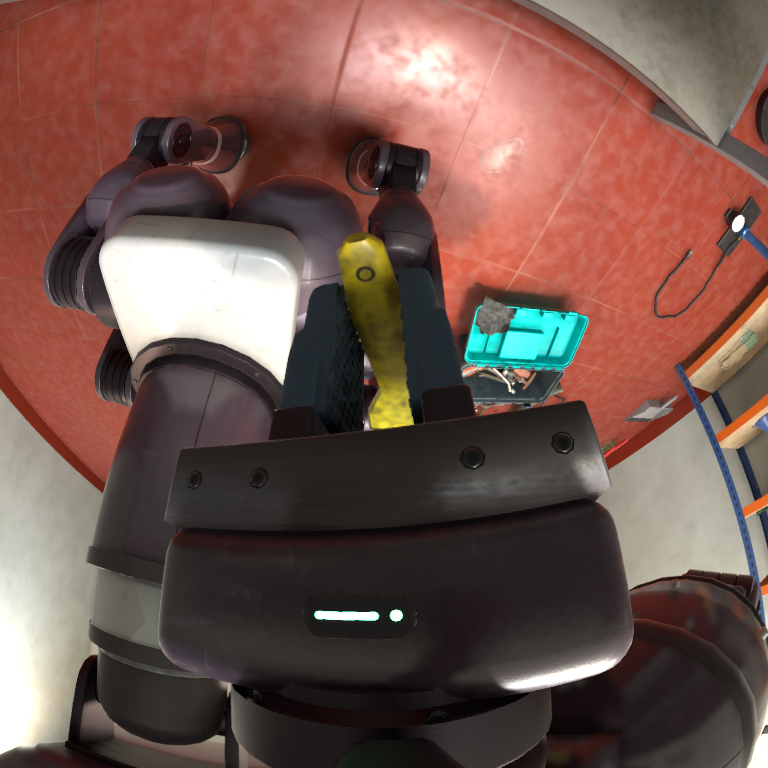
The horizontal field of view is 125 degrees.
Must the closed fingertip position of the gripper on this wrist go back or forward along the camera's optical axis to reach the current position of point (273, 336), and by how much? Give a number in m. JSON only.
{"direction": "forward", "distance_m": 0.174}

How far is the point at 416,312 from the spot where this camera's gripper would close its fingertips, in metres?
0.034

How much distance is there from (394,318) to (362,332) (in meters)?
0.014

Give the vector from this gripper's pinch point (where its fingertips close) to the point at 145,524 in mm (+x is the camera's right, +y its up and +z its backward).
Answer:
(-178, -131, -79)

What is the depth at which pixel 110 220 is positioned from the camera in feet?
0.805

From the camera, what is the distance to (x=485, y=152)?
0.663 m

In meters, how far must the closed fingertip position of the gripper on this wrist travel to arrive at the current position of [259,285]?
0.168

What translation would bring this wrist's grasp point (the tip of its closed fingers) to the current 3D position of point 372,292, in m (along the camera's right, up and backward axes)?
(-0.002, 0.005, 0.014)

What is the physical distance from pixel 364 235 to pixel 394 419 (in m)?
0.100

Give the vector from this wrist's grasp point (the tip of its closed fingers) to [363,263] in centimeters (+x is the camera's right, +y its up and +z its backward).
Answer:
(-0.5, 1.2, 2.3)

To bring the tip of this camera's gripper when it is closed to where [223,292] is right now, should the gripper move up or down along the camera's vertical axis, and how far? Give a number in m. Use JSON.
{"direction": "up", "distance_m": 0.049}

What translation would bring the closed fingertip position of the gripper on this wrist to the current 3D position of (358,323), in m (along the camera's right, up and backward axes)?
(-0.007, -0.003, 0.002)

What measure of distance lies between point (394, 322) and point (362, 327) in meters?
0.012

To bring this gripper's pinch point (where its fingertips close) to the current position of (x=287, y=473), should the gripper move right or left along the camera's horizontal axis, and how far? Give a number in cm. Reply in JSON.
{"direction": "left", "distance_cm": 1.8}

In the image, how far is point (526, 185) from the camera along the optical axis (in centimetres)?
72.3

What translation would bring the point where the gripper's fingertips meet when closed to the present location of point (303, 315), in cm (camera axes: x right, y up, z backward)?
(-7.7, 4.2, -20.7)

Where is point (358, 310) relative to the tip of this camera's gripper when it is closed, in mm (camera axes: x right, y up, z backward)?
(-7, 0, 8)

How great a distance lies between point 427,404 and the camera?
0.254 feet

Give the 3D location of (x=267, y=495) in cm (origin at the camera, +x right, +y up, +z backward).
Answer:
(-2.3, -2.2, -6.6)

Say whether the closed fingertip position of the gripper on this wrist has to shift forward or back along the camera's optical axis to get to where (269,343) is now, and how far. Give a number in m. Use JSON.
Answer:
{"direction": "forward", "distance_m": 0.181}
